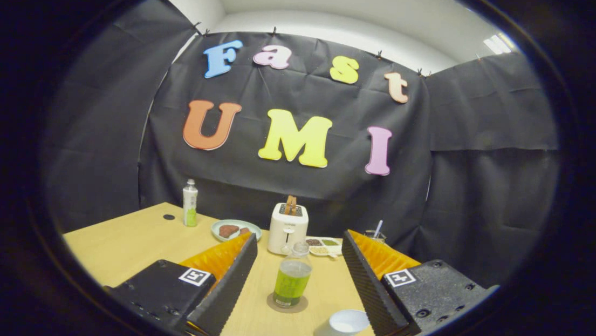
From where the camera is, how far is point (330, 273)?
42.8cm

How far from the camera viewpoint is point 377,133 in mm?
875

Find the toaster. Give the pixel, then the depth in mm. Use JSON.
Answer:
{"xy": [287, 228], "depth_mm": 512}

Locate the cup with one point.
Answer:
[348, 324]

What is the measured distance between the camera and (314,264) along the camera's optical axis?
0.480 m

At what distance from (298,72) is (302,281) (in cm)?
107.8

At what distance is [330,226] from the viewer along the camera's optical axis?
827mm

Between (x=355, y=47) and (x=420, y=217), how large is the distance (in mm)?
1423

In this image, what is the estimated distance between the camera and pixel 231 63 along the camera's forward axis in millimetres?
840

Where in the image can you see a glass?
(375, 235)

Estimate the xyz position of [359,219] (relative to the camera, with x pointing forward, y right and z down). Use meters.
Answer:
(0.840, 0.323, 0.309)

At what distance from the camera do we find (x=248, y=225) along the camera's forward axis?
2.255ft

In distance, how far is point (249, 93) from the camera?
0.848 m

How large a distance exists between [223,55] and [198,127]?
1.972ft

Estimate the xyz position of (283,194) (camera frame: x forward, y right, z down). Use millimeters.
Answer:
(818, -67, 146)

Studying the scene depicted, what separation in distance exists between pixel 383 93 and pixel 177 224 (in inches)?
53.12

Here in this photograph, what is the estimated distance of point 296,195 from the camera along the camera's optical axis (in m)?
0.823

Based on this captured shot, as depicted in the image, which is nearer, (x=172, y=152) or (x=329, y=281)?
(x=329, y=281)

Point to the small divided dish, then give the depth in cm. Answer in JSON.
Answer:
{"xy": [324, 246], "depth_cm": 61.5}

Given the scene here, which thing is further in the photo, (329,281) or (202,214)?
(202,214)

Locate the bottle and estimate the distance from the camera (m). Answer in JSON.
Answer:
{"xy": [292, 275], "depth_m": 0.245}
